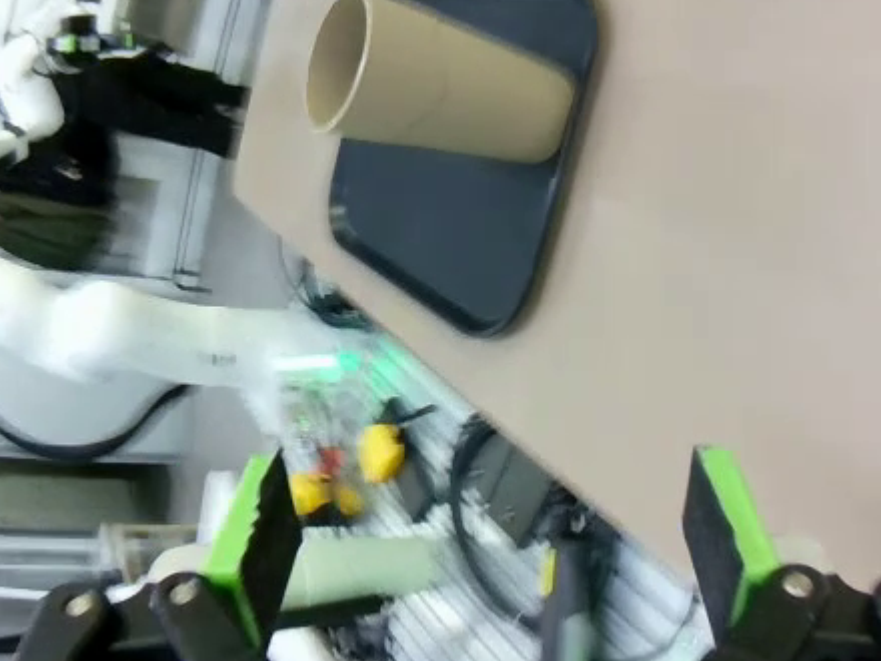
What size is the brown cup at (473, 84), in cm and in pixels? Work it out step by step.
Real size ≈ 16.7 cm
Opposite edges: (310, 56), (571, 102)
Apparent size = √((571 - 310)² + (102 - 56)²) = 265 px
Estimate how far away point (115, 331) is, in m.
0.810
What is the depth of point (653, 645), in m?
0.528
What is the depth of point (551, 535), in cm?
58.9
